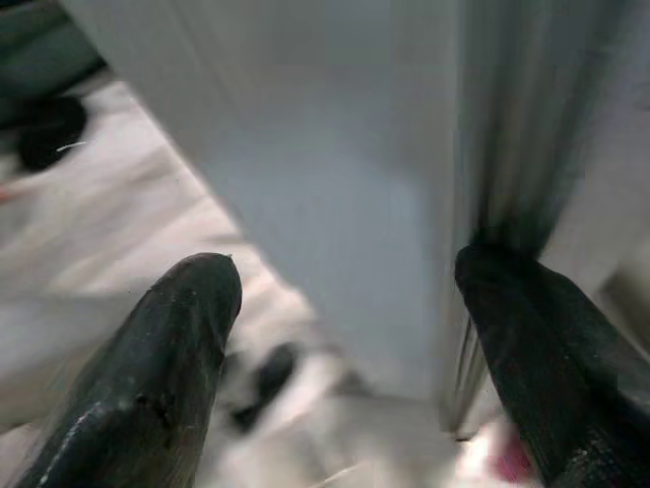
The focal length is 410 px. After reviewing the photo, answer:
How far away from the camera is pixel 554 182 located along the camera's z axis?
7.8 centimetres

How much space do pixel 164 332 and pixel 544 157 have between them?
0.07 meters

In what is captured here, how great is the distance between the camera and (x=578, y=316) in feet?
0.21

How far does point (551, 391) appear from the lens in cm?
6.4

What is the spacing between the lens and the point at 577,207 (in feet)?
0.27

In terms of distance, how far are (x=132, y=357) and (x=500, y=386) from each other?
6.7 cm

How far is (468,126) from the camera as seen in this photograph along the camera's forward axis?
75 mm

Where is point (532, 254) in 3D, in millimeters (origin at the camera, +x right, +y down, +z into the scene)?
(47, 4, 93)

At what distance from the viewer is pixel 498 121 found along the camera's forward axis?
7.1cm

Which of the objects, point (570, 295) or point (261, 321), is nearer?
point (570, 295)

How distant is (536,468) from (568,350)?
0.02 m

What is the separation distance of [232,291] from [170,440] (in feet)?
0.13

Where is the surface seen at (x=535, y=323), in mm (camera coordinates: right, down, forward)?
(35, 14, 68)

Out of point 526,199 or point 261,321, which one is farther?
point 261,321

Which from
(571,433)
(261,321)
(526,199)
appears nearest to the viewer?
(571,433)

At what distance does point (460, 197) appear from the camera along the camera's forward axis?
9.0 centimetres

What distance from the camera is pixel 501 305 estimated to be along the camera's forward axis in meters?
0.08

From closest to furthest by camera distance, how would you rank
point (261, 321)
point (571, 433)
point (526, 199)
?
point (571, 433) < point (526, 199) < point (261, 321)

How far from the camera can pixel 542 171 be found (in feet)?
0.25

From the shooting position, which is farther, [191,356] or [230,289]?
[230,289]

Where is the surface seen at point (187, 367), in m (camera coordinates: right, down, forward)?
(-0.022, 0.021, 0.067)

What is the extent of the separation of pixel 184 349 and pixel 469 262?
0.189ft

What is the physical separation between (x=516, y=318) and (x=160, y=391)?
6.0 cm
